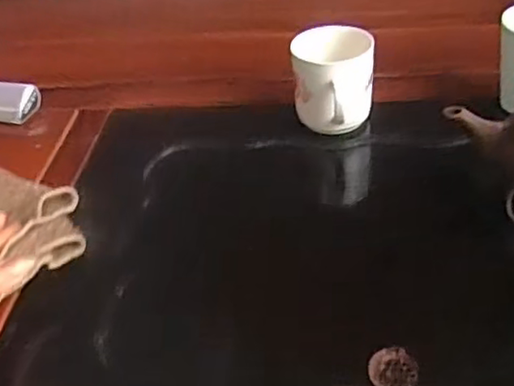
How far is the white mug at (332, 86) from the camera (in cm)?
56.2
